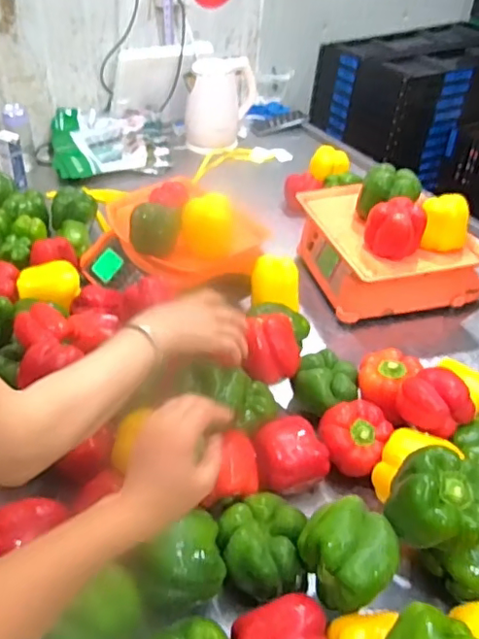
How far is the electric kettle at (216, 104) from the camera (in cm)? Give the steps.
Endpoints: (214, 55), (214, 151)
Real size ≈ 26.4 cm
Size in pixels = 151 - 55 = 96 px
Focal length ≈ 570 px
Distance = focal length × real size / size in pixels = 570 × 26.4 / 96 = 156.8 cm
